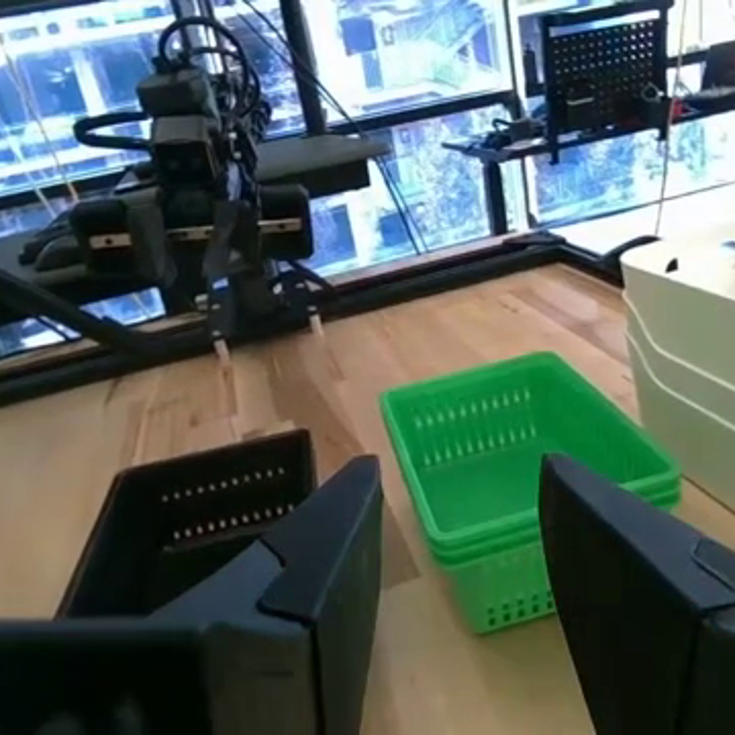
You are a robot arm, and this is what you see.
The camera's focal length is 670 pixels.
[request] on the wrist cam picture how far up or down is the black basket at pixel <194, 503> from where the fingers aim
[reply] down: 6.4 inches
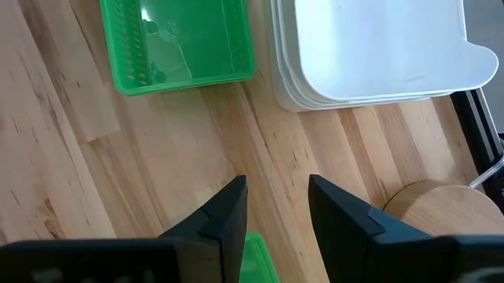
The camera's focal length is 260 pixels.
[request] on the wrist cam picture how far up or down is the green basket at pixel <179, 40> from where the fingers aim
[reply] up: 2.4 inches
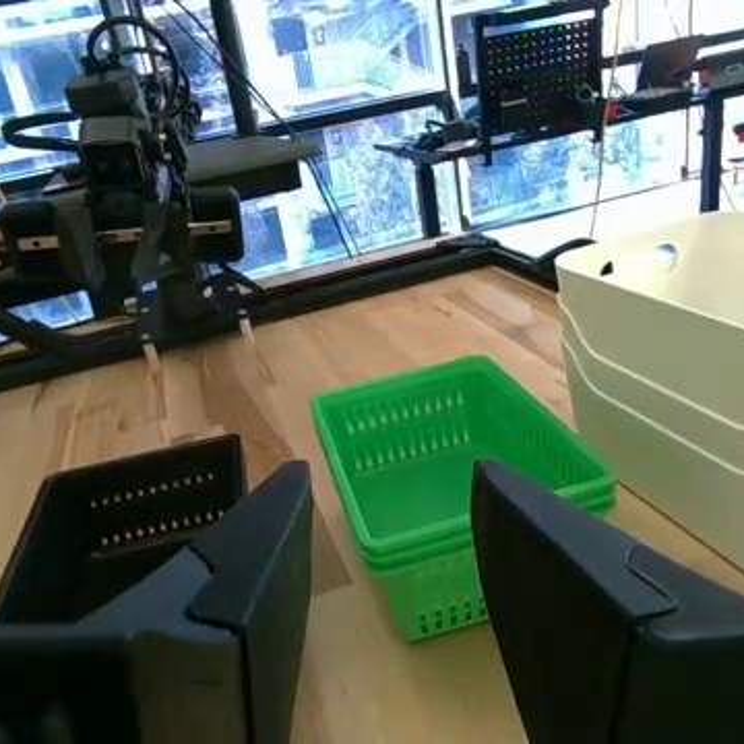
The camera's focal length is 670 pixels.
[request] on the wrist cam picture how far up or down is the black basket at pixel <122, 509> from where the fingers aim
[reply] down: 6.4 inches
